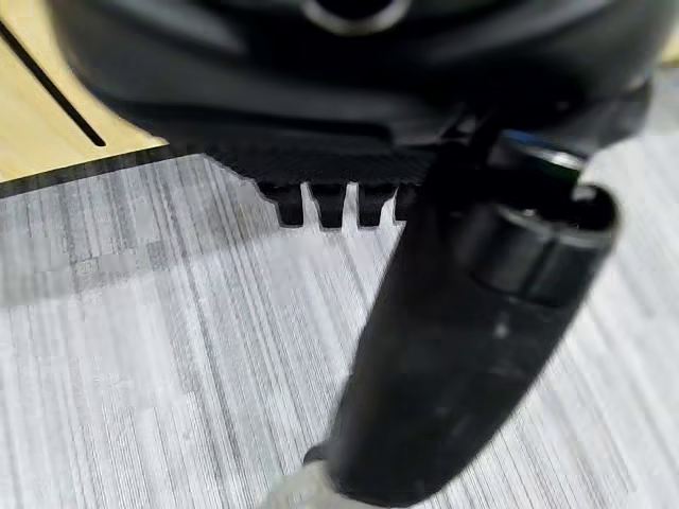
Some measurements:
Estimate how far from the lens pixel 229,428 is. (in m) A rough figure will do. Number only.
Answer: 0.53
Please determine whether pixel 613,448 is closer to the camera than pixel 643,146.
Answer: yep
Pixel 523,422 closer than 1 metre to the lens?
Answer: yep
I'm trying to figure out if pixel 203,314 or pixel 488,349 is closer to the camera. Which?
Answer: pixel 488,349
